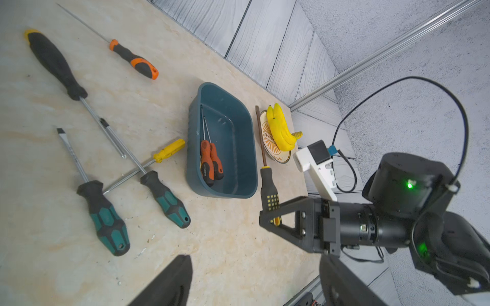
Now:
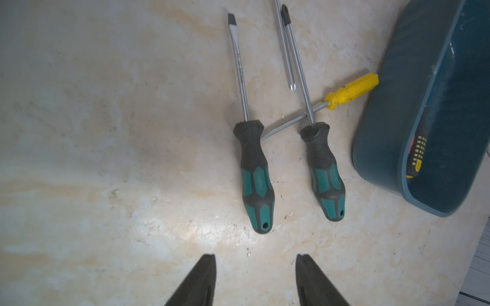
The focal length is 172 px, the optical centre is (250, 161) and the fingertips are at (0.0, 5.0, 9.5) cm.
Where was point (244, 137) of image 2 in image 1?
[86, 193]
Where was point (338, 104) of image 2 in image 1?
[162, 158]
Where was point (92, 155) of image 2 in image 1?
out of view
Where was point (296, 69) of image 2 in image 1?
[121, 147]
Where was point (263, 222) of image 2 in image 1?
[118, 243]
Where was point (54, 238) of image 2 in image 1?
out of view
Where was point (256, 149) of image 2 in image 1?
[98, 197]
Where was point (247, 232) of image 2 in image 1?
[113, 264]
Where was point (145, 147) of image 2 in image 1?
out of view
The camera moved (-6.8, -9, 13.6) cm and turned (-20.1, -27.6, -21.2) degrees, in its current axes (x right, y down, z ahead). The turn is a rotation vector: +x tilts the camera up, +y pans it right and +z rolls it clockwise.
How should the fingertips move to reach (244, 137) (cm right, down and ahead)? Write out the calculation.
Same point in image 1: (86, 193)
Lens distortion: small, but non-square pixels can throw off triangulation
Depth by eye ≈ 14.4 cm
Right of the camera = (x - centre x) * depth / focal length = (244 - 250) * 14.4 / 172 = -0.5 cm
Down from the camera = (y - centre y) * depth / focal length = (137 - 161) * 14.4 / 172 = -2.0 cm
Offset = (right, down, depth) - fingertips = (-0.5, -2.0, 14.4) - (0.0, 5.0, 9.5) = (-0.5, -7.0, 4.9) cm
Between the fingers? no
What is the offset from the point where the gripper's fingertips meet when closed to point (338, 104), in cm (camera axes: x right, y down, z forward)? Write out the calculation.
Same point in image 1: (162, 158)
Lens distortion: small
Corrected for the turn = (162, 158) rotated by (20.1, 27.6, 21.2) degrees = (265, 82)
Parallax in x = 265 - 338 = -73 px
Pixels from centre = 265 - 250 = 15 px
Depth = (focal length * move right - pixels from centre * move ahead) / parallax = (172 * (-6.8) - 15 * 13.6) / (-73) = (-1169.6 - 204) / (-73) = -1373.6 / (-73) = 18.8 cm
Right of the camera ≈ 9.7 cm
Down from the camera ≈ -5.9 cm
Offset = (right, down, depth) - fingertips = (9.7, -5.9, 18.8) - (0.0, 5.0, 9.5) = (9.7, -10.9, 9.3) cm
Between the fingers? no
